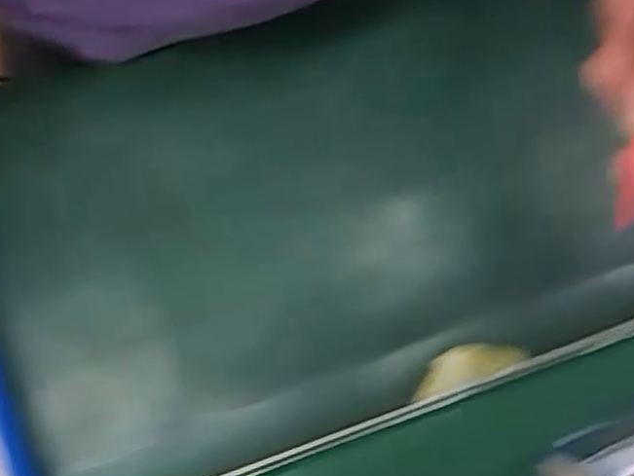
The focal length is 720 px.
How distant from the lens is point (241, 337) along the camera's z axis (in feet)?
1.622

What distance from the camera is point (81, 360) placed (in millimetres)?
470

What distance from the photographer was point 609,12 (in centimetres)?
30.9

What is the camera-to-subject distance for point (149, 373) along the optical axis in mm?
472

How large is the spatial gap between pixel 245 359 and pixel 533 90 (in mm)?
263

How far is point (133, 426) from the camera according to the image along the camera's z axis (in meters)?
0.464

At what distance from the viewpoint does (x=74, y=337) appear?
0.474 m

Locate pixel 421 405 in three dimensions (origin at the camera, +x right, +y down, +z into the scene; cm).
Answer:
(6.8, 11.3, 46.4)

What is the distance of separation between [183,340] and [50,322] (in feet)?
0.292

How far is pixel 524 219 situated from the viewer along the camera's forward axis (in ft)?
1.687

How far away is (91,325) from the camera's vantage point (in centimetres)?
47.4

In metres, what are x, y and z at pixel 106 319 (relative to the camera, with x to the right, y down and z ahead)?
(-0.141, 0.057, 0.475)

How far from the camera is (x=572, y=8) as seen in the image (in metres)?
0.474

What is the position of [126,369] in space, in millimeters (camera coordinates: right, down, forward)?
(-127, 90, 470)
